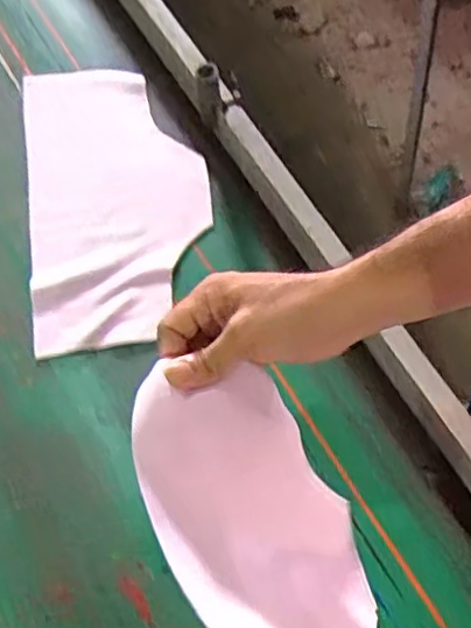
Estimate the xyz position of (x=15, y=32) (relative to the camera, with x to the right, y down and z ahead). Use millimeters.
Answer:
(-222, -284, 825)

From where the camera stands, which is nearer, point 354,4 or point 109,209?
point 109,209

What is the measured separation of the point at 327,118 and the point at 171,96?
1191 millimetres

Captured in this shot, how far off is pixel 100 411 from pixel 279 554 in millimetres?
205

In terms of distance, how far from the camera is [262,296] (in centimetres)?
45.0

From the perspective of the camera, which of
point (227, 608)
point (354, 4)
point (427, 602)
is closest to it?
point (227, 608)

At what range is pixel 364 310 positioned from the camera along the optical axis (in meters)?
0.455

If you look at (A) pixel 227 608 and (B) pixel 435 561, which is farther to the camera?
(B) pixel 435 561

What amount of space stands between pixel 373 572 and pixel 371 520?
43 millimetres

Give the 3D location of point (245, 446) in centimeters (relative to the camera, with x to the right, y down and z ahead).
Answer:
(0.7, 9.3, 48.2)

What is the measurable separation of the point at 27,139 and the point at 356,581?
0.533 metres

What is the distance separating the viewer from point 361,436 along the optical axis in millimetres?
578

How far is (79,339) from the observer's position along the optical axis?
2.071 ft

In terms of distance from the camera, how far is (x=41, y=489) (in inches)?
22.72

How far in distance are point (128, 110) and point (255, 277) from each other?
0.356 metres

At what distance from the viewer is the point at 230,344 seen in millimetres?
449

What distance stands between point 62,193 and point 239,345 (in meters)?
0.332

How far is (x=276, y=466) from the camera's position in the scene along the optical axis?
49.6 cm

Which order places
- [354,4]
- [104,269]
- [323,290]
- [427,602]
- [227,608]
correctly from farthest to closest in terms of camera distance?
[354,4]
[104,269]
[427,602]
[323,290]
[227,608]

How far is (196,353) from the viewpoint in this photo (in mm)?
461

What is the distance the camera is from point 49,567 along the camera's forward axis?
1.776 ft

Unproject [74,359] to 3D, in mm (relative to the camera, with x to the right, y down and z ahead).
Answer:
(-136, 42, 622)
